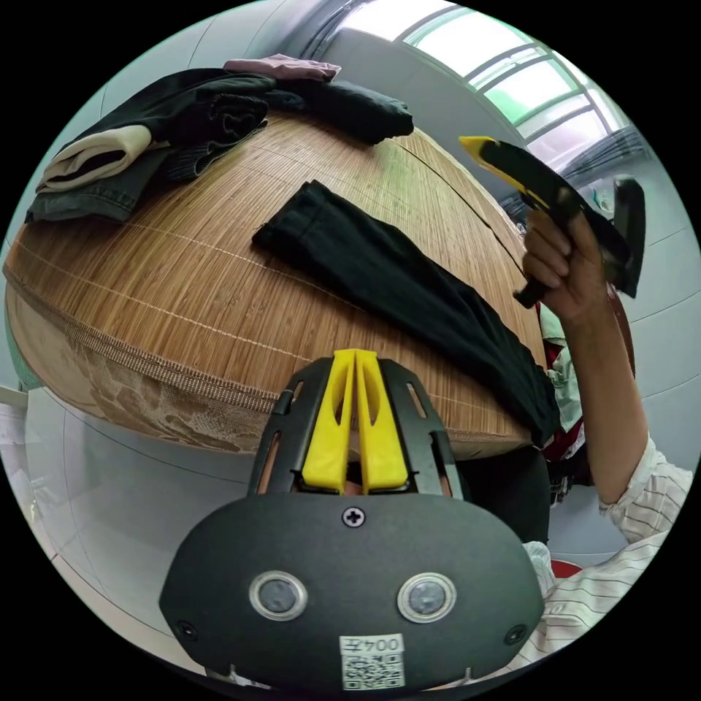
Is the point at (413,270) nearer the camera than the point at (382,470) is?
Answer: No.
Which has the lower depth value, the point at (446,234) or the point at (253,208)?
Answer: The point at (253,208).
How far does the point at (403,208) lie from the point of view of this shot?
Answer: About 32.9cm.
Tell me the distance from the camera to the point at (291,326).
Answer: About 17.5cm.
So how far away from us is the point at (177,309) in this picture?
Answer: About 12.9cm.
